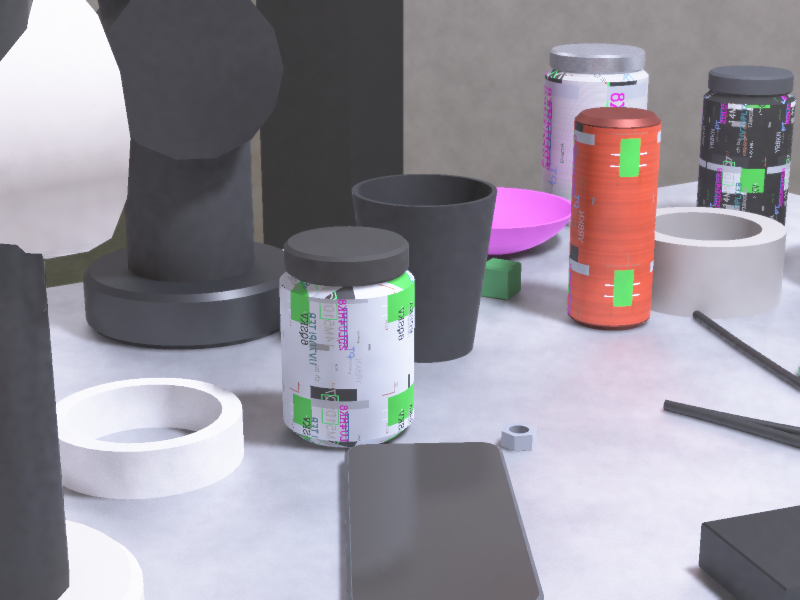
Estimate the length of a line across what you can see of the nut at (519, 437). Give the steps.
True span ≈ 1.7 cm
Edges: (501, 437), (535, 437)
Span in the image = 535 − 501 = 34 px
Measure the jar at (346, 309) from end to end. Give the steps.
True span ≈ 11.4 cm
Edges: (346, 226), (346, 447)
Span in the image = 447 − 226 = 221 px
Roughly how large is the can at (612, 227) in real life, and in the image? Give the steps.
True span ≈ 13.8 cm
Edges: (608, 330), (618, 107)
Span in the image = √((618 − 608)² + (330 − 107)²) = 223 px
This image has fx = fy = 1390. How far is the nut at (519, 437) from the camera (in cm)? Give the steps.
Depth = focal length × true span / span in the image = 1390 × 1.7 / 34 = 69.5 cm
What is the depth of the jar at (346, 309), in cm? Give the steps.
Depth = focal length × true span / span in the image = 1390 × 11.4 / 221 = 71.7 cm
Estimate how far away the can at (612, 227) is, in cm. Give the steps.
Depth = focal length × true span / span in the image = 1390 × 13.8 / 223 = 86.0 cm
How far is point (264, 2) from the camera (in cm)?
257.6
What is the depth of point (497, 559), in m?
0.571
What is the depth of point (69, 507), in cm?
63.6
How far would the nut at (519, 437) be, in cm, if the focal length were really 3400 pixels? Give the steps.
Depth = focal length × true span / span in the image = 3400 × 1.7 / 34 = 170.0 cm
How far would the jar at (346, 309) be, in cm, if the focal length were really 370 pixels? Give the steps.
Depth = focal length × true span / span in the image = 370 × 11.4 / 221 = 19.1 cm
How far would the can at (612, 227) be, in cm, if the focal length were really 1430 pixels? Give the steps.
Depth = focal length × true span / span in the image = 1430 × 13.8 / 223 = 88.5 cm
